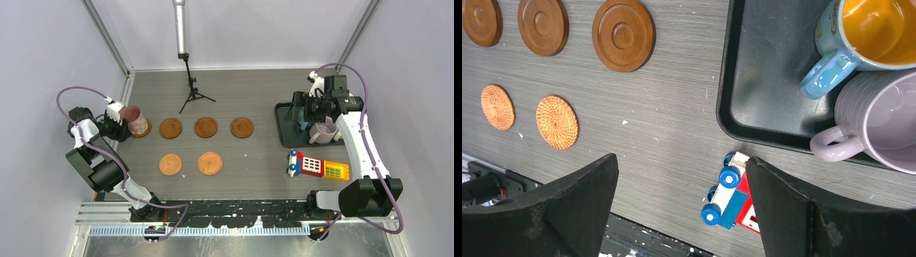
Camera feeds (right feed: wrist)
Query: The blue mug at [869, 32] - right of the hand or not?
Result: Yes
Query: In this picture, how far from the camera is the blue mug at [869, 32]?
Result: 25.3 cm
